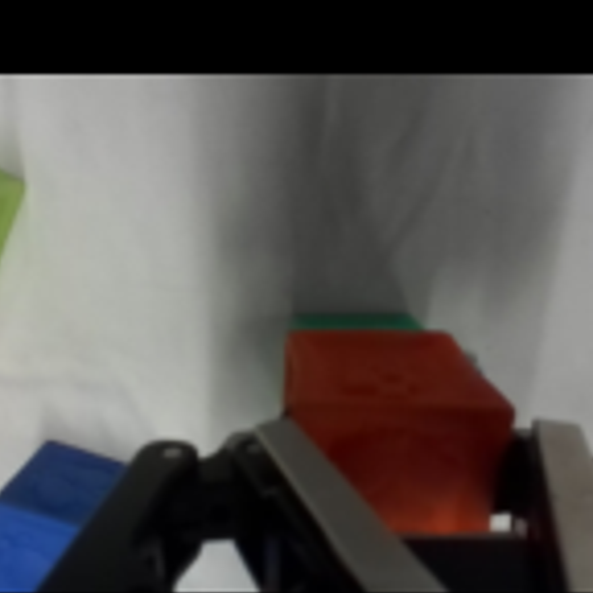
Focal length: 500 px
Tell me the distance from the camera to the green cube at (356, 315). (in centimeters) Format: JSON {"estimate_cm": 22}
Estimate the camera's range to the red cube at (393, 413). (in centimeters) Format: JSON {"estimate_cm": 12}
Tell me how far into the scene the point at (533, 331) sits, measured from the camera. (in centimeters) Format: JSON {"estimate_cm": 23}
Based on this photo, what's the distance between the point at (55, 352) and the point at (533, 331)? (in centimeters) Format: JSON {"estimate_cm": 22}
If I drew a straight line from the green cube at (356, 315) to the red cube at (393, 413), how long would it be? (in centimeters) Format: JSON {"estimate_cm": 10}
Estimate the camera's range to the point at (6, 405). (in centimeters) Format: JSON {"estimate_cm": 23}
